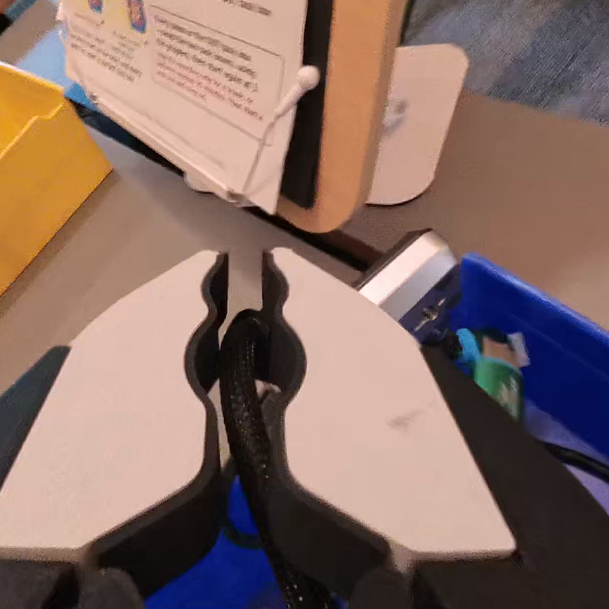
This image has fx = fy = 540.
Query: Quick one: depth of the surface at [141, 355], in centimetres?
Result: 9.0 centimetres.
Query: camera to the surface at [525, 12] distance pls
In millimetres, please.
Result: 1456 millimetres.
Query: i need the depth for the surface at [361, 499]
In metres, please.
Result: 0.071 metres.
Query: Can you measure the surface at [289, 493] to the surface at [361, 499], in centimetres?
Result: 0.9 centimetres.
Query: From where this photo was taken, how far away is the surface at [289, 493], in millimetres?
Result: 72 millimetres.
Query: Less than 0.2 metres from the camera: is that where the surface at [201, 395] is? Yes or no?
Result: Yes.
